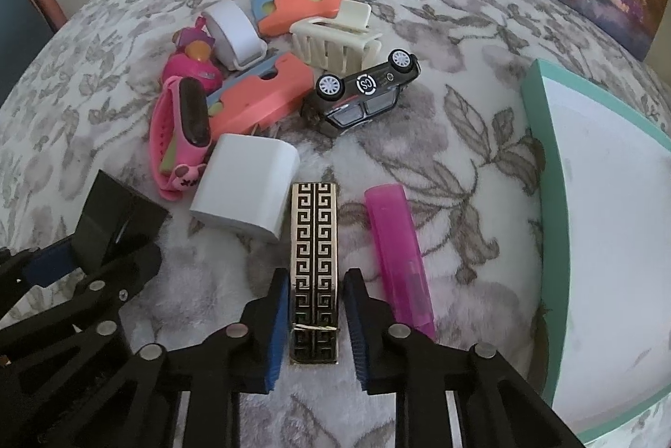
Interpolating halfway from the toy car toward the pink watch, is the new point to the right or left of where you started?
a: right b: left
b
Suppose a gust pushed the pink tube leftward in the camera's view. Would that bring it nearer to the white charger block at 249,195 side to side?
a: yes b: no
a
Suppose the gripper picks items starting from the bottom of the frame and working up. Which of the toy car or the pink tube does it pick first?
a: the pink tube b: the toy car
a
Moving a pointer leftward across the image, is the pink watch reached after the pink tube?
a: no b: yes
b
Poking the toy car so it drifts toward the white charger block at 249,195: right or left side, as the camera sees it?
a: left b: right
b
